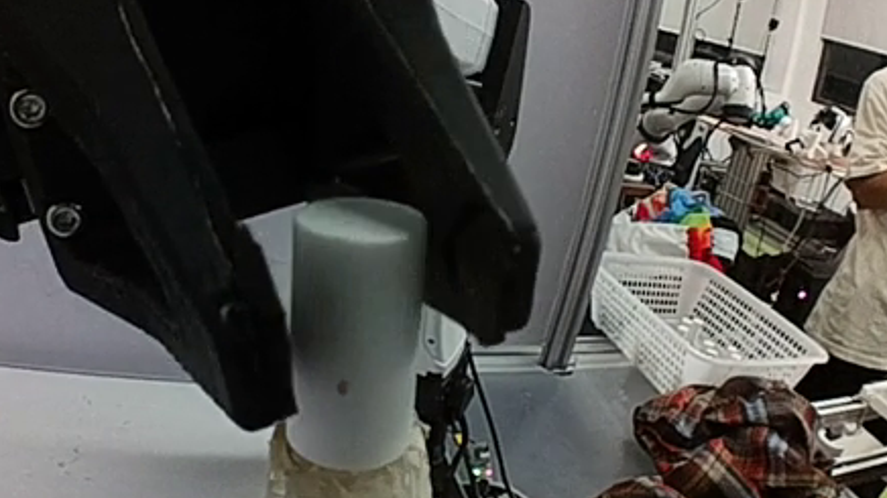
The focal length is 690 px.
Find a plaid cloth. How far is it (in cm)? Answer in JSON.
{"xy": [745, 492], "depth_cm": 56.3}
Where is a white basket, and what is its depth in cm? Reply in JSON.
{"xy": [749, 326], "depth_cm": 90.7}
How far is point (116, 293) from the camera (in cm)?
9.7
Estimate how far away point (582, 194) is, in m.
0.82
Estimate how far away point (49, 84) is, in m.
0.08
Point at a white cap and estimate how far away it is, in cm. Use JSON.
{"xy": [357, 249], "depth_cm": 7.5}
